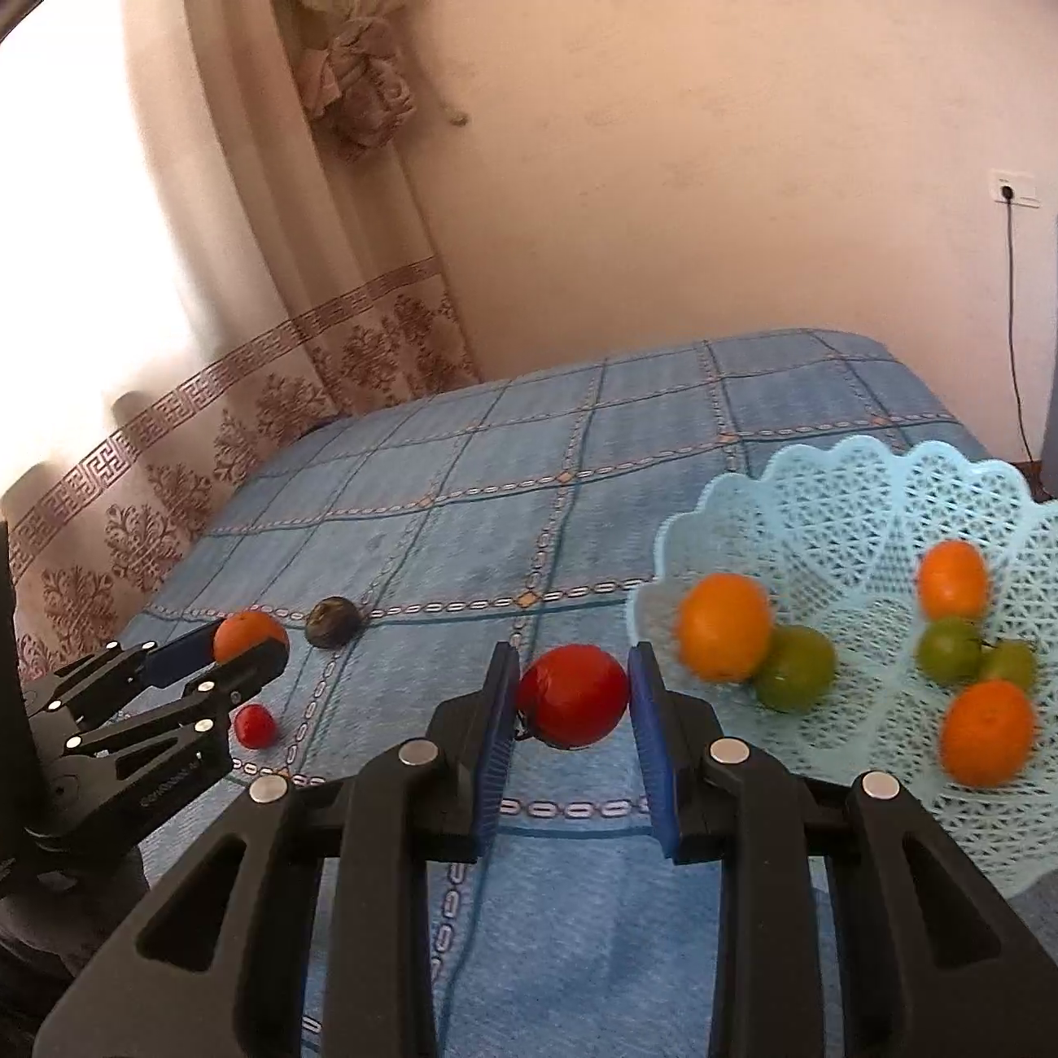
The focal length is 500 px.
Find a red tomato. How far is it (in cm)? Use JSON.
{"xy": [572, 703], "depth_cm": 10.8}
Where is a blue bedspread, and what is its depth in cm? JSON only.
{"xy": [491, 512], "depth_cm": 38.2}
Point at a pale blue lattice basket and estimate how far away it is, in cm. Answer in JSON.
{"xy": [834, 531], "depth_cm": 22.5}
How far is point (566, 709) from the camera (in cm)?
10.8
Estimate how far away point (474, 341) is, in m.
1.26
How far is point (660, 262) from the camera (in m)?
1.04
